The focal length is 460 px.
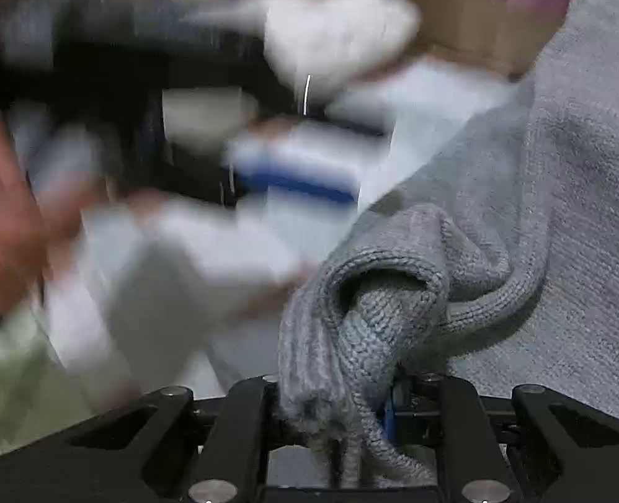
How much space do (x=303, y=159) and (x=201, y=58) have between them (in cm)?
23.6

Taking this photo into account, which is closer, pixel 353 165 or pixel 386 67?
pixel 353 165

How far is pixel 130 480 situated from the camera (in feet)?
0.19

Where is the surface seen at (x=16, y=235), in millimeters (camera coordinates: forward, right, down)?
(158, -117, -6)

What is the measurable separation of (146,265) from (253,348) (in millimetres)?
122

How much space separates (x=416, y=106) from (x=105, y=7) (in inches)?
12.84

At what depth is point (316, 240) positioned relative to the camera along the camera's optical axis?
0.31 meters

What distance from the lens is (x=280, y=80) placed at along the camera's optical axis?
0.16m

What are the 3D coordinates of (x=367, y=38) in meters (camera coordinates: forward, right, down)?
(0.450, 0.058, -0.226)

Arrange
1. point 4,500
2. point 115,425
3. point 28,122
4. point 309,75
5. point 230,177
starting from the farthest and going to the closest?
point 309,75, point 230,177, point 28,122, point 115,425, point 4,500

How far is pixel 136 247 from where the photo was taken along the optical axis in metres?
0.35

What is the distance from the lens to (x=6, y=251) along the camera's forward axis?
15.6 centimetres

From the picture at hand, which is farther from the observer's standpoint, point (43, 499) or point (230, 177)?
point (230, 177)

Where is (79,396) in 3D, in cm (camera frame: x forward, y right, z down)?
(25.0, -14.3, 8.8)

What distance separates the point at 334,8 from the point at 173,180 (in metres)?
0.34

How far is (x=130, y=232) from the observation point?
0.36m

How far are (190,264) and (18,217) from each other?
168mm

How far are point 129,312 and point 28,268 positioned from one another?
0.14m

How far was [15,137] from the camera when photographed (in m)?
0.16

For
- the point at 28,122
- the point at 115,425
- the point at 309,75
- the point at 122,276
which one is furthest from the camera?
the point at 309,75

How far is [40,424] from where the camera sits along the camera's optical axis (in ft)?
0.77

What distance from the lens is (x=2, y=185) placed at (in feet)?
0.50

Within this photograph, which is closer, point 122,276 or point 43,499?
point 43,499
